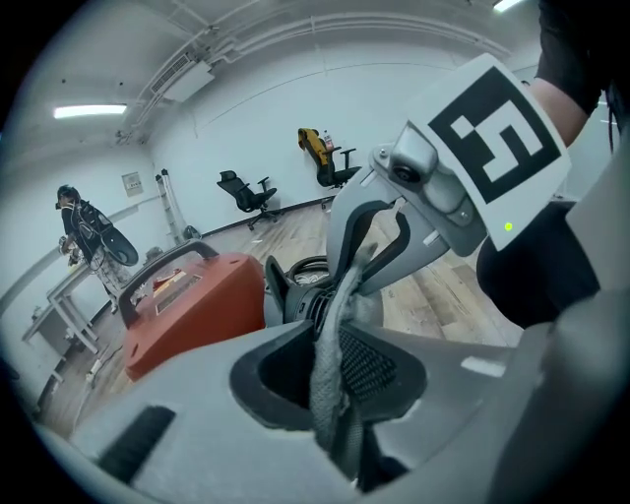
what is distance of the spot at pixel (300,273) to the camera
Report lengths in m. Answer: roughly 0.812 metres
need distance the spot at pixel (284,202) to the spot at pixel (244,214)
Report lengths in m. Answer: roughly 0.925 metres
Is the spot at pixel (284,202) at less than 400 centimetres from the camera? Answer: yes
